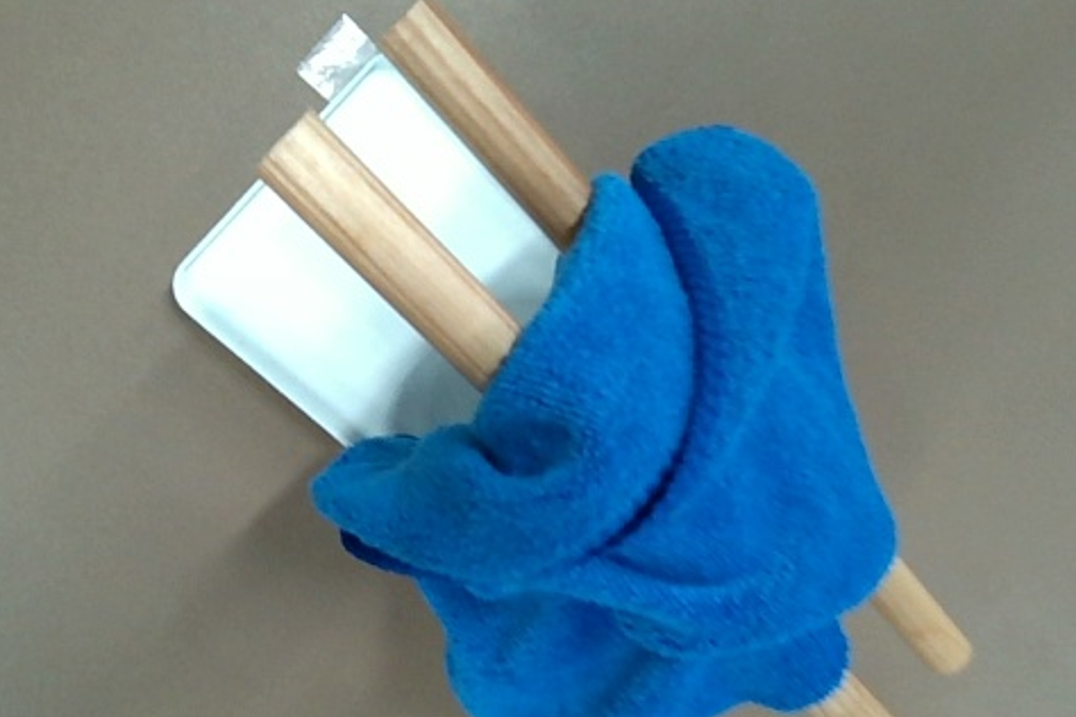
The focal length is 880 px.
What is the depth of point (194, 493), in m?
0.279
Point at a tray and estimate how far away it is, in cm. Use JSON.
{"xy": [282, 291], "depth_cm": 27.4}
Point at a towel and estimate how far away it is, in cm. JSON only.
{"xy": [679, 493], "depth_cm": 17.1}
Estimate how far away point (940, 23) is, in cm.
34.4
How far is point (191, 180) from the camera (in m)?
0.266
